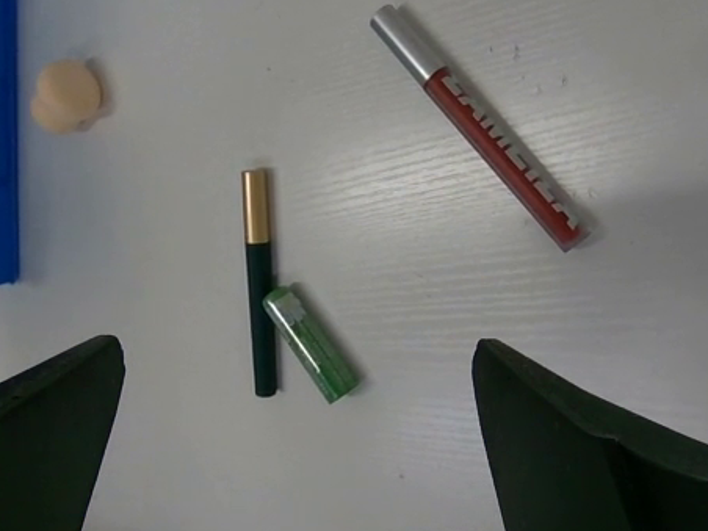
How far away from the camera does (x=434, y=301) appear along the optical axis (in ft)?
0.973

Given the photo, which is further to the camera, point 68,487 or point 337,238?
point 337,238

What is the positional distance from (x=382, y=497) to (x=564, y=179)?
19.5 centimetres

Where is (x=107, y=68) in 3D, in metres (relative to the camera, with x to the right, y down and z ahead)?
(-0.158, -0.126, 0.384)

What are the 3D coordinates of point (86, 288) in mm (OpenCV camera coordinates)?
(-198, 17, 444)

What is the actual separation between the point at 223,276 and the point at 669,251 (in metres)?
0.236

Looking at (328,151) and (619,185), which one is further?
(328,151)

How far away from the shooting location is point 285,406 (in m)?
0.362

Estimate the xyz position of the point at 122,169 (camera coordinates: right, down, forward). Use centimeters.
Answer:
(-15.2, -6.3, 39.5)

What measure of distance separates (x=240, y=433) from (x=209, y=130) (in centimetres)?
18.8

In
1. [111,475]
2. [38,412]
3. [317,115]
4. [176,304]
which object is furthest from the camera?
[111,475]

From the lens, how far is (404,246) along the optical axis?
29.9cm

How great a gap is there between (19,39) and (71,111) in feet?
0.325

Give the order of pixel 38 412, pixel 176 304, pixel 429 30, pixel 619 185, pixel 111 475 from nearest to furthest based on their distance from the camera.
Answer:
pixel 38 412
pixel 619 185
pixel 429 30
pixel 176 304
pixel 111 475

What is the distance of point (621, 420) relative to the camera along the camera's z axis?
0.094m

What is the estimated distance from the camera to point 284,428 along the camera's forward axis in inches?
14.39

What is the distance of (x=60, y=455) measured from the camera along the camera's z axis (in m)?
0.113

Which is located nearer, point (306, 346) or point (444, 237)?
point (444, 237)

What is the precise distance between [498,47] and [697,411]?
0.544 feet

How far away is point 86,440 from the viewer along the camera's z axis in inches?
4.95

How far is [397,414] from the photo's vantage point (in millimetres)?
321

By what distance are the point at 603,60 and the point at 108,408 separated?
0.700 ft

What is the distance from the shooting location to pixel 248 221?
0.333m
